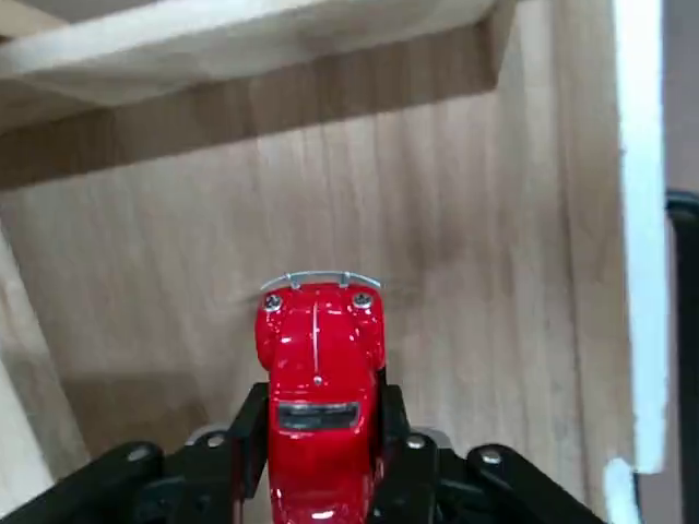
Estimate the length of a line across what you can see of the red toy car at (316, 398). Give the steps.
Actual size ~ 3.2 cm
Opposite edges: (270, 400), (377, 396)
Apparent size = sqrt((377 - 270)**2 + (400 - 396)**2) = 107 px
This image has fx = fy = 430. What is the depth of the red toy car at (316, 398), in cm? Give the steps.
Depth = focal length * actual size / apparent size = 430 * 3.2 / 107 = 12.9 cm
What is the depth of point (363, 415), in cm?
12.3
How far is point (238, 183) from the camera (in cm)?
17.2
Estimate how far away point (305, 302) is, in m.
0.139
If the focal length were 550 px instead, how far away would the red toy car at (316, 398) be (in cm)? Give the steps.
Depth = focal length * actual size / apparent size = 550 * 3.2 / 107 = 16.4 cm
